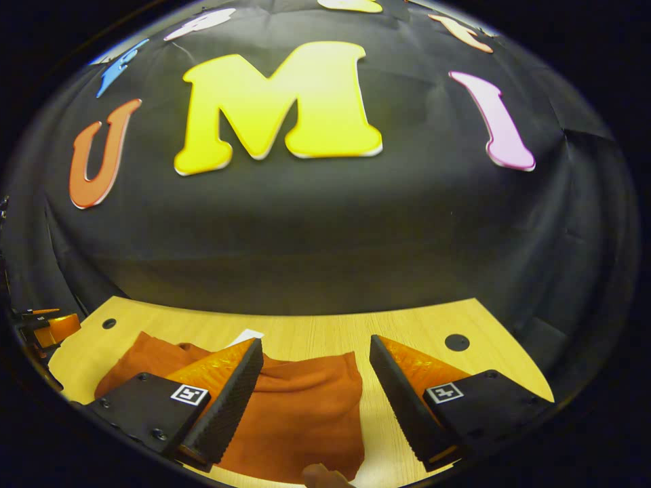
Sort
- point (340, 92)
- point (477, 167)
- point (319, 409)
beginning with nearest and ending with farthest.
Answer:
1. point (319, 409)
2. point (340, 92)
3. point (477, 167)

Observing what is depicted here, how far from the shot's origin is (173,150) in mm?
300

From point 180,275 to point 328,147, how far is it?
1.352 feet

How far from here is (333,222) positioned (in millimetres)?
351

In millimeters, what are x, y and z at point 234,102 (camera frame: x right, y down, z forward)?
(-156, -288, 280)

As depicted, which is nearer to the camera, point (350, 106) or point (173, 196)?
point (350, 106)

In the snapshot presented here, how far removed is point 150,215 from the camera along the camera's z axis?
1.098 ft

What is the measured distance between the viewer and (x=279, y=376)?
25.6 cm

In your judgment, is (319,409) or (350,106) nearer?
(319,409)

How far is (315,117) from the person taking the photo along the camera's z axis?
0.292m

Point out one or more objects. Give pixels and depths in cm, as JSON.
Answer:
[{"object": "garment", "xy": [302, 413], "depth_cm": 19.0}]

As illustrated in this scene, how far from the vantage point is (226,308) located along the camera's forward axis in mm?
424

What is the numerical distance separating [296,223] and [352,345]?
25.7 cm

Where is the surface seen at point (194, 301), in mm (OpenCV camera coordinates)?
(-302, 149, 421)

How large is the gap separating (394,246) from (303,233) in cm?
16.1

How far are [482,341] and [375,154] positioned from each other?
1.424ft

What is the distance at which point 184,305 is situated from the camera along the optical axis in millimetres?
431

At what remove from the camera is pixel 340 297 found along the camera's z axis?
1.360 ft
